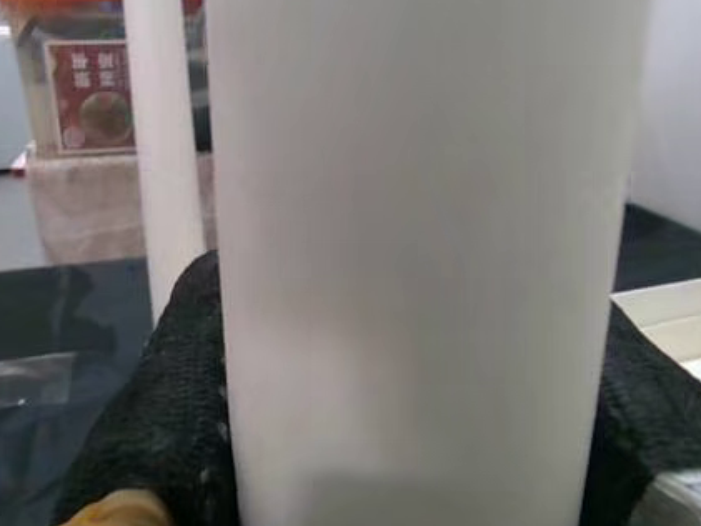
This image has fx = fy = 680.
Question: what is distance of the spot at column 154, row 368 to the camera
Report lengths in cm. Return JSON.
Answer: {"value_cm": 6.7}

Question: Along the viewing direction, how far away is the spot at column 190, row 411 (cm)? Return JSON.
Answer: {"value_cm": 6.2}

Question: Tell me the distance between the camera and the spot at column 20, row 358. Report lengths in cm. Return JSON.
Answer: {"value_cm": 48.9}

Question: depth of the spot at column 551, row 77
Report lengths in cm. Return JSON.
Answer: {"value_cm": 5.8}

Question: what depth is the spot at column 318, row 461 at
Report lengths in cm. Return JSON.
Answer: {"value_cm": 5.6}

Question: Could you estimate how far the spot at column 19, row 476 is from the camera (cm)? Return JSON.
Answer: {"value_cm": 37.2}

